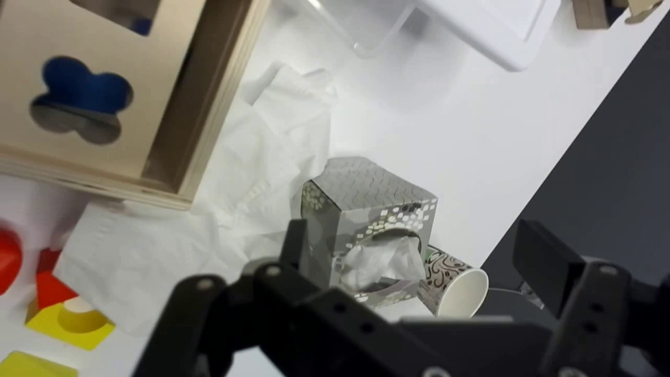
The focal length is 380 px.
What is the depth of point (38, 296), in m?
0.30
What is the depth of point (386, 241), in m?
0.34
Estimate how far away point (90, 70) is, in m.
0.18
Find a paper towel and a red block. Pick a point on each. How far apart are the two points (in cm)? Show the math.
Paper towel: pixel (259, 181), depth ≈ 33.3 cm
Red block: pixel (54, 292), depth ≈ 30.0 cm
Difference in the image plane ≈ 17.6 cm
Depth difference = 33.3 − 30.0 = 3.3 cm
Straight-line distance = √(difference in the image plane² + depth difference²) = √(17.6² + 3.3²) = 17.9 cm
